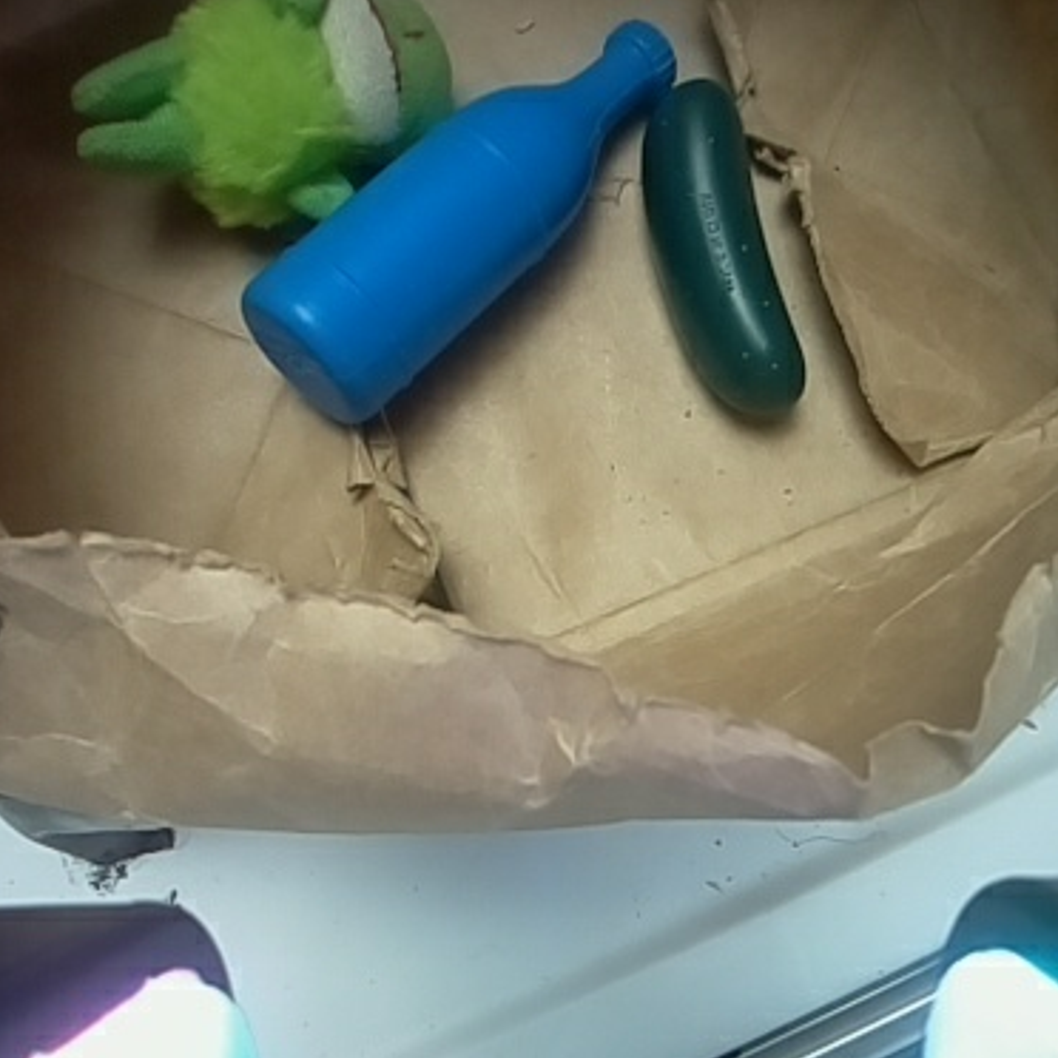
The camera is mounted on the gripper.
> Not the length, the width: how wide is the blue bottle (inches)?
1.3
